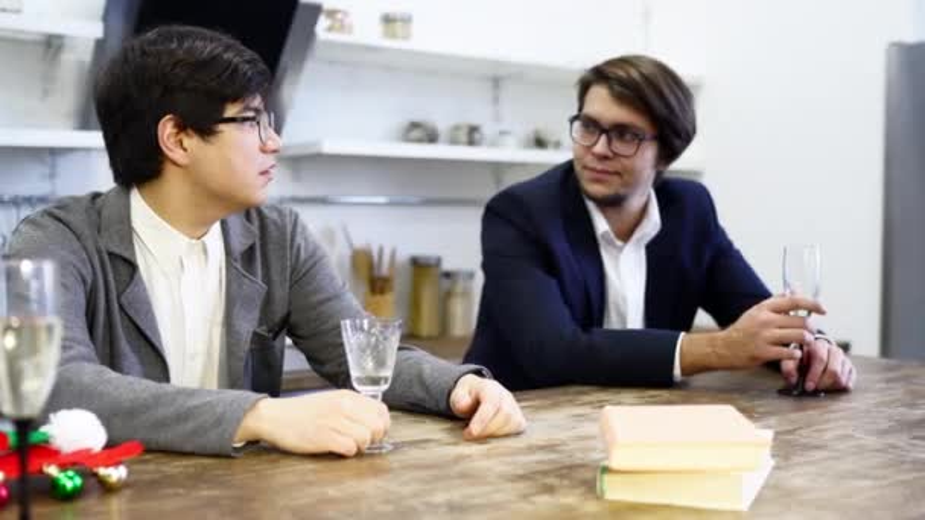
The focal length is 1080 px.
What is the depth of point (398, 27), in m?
3.568
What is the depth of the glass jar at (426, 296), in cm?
378.9
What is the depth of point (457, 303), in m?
3.814
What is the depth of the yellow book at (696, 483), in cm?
116.6
